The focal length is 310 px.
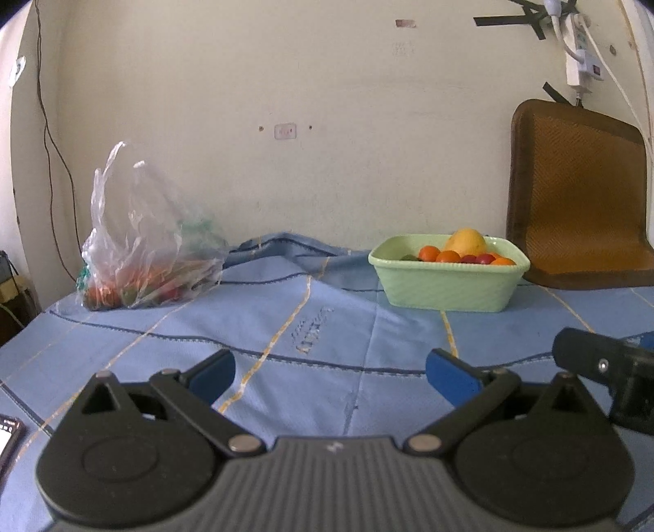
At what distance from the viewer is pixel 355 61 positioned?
373mm

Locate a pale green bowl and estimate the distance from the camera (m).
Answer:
[446, 287], 0.288 m

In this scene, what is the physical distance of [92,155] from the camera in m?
0.449

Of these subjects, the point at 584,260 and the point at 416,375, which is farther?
the point at 584,260

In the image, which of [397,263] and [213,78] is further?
[213,78]

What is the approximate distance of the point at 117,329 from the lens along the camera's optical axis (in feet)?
1.003

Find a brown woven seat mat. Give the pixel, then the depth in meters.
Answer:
(581, 197), 0.381 meters

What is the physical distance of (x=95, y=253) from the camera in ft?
1.114

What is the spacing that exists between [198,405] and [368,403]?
14.2cm

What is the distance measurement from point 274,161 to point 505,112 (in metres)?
0.380

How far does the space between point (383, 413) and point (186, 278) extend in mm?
328

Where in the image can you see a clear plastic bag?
(139, 246)

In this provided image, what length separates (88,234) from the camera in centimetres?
51.7

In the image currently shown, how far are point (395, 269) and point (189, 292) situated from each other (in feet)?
0.918

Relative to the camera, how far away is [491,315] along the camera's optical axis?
282 mm

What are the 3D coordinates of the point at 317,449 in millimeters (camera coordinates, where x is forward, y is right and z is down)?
(55, -3, 34)

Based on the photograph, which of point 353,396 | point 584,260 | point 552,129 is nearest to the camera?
point 353,396

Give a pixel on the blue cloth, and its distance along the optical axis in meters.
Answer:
[286,336], 0.282 meters

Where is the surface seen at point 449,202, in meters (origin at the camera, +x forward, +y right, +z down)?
(0.445, 0.180, -0.124)

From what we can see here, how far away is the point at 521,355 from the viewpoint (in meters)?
0.213

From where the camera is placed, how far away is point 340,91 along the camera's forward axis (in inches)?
15.53

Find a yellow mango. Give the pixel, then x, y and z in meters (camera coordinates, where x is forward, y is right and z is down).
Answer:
(466, 242), at (0.358, 0.166, -0.050)
